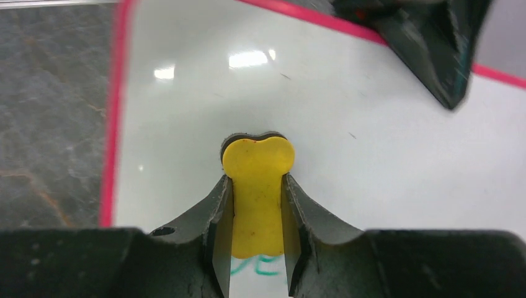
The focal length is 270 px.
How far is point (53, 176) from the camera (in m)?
0.261
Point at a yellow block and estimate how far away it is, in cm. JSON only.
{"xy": [258, 161], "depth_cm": 13.8}
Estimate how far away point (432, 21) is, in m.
0.140
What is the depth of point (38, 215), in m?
0.245
